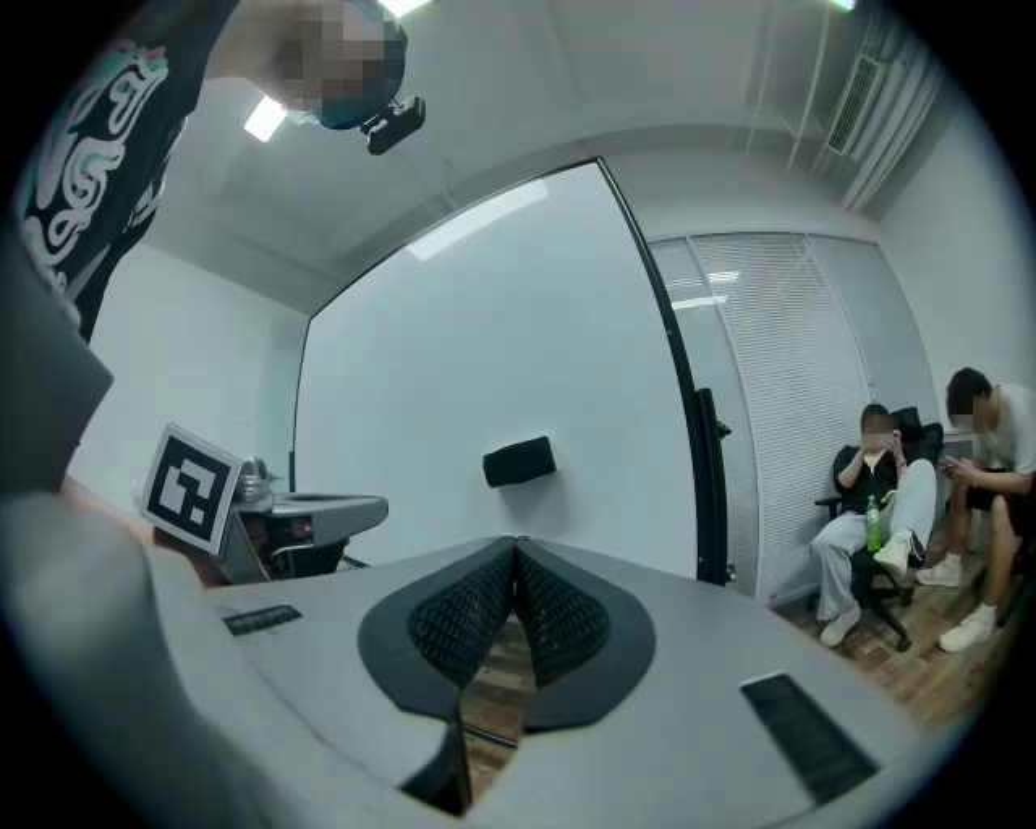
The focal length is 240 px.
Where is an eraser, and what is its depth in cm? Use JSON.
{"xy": [520, 463], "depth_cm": 33.2}
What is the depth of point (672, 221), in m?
1.337
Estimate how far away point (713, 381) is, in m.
1.153
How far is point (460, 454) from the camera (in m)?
0.412
